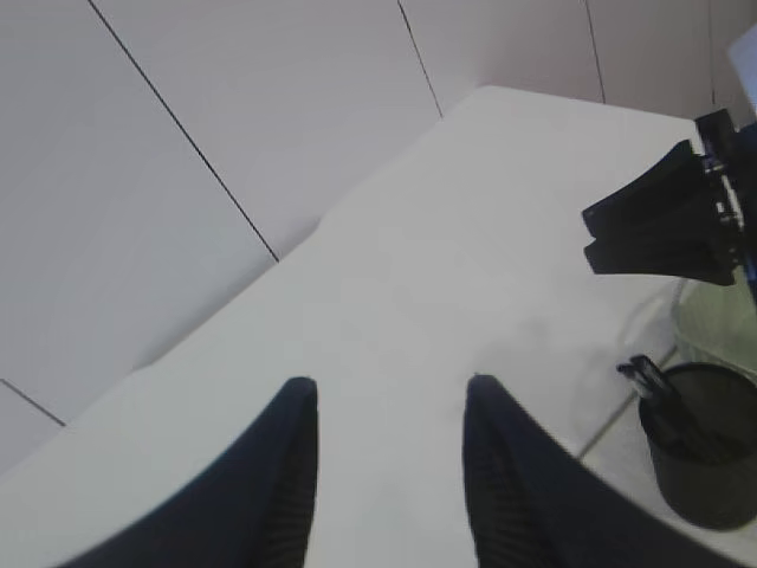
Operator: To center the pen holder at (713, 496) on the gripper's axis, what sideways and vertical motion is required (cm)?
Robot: 23.6 centimeters right, then 23.3 centimeters down
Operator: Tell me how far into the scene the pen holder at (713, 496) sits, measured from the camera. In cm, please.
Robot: 42.0 centimeters
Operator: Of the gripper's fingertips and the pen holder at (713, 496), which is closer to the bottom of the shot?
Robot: the pen holder at (713, 496)
